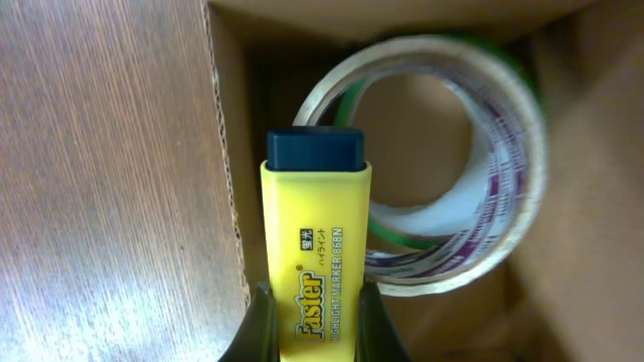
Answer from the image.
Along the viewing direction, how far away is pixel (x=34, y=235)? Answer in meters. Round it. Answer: 0.19
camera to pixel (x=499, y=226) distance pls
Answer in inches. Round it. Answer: 5
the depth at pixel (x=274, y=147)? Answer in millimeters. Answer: 67
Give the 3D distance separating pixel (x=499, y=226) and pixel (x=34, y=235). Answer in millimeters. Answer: 245
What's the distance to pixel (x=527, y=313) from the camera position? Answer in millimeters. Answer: 182
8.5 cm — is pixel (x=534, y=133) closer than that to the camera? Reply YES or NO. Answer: NO.
